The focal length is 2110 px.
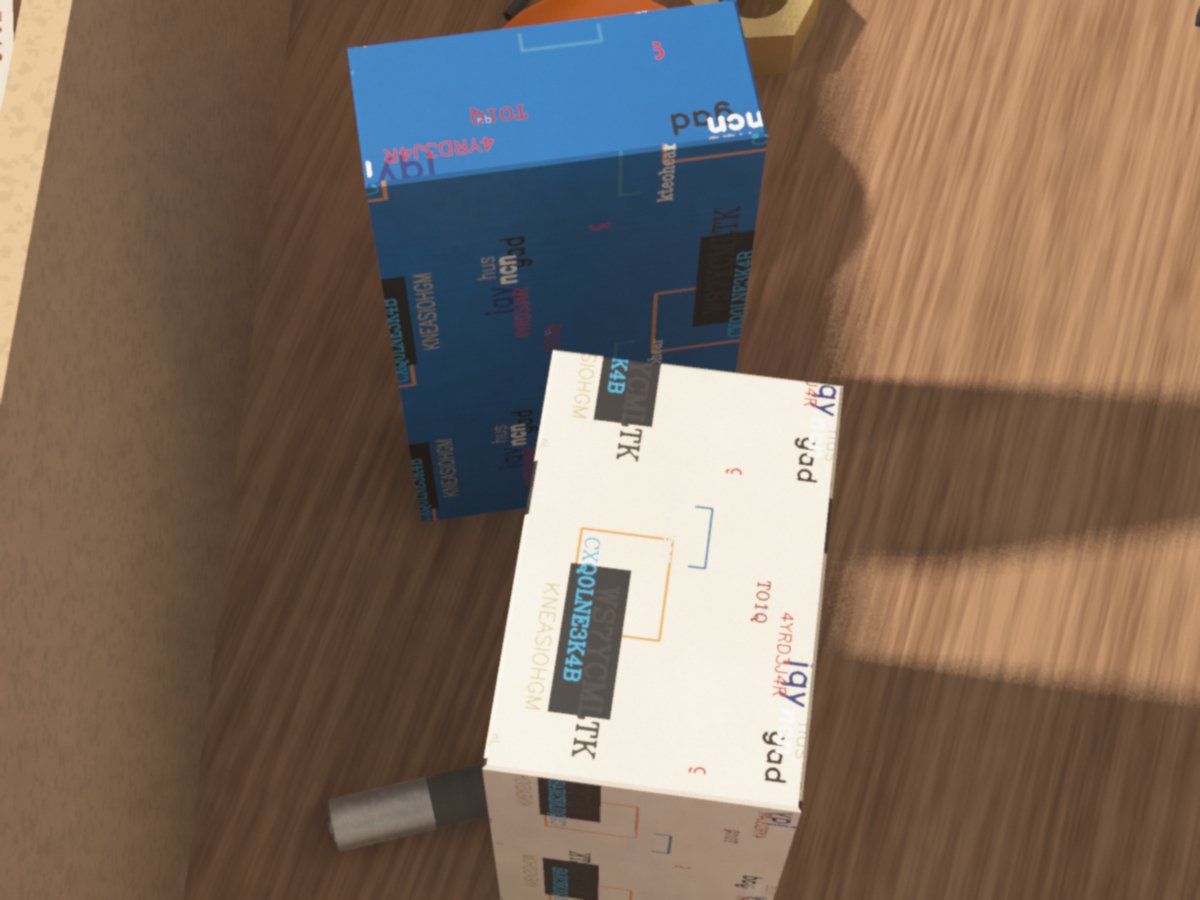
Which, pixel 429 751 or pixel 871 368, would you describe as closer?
pixel 429 751

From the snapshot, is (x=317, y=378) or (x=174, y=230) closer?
(x=174, y=230)

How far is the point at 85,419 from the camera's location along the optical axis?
1.454ft

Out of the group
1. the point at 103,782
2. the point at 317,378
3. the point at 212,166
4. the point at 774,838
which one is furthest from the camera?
the point at 317,378

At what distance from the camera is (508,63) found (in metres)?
0.468

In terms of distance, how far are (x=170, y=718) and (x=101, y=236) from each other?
14.4 cm

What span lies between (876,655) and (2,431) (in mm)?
289

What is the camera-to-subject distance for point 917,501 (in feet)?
2.024

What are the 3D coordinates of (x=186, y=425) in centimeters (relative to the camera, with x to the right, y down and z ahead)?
(-10.7, -0.6, 54.7)

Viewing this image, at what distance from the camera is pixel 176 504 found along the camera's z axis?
0.538 metres

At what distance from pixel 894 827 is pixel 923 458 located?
0.369ft

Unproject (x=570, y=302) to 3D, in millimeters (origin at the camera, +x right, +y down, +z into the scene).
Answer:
(-7, -36, 512)

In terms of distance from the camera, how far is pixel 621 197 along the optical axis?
474mm

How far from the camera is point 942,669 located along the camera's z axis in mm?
594

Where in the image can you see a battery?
(408, 808)

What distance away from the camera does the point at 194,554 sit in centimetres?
56.3

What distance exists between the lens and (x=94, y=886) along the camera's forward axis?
0.464 m

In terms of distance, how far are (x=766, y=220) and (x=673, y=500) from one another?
0.237 metres
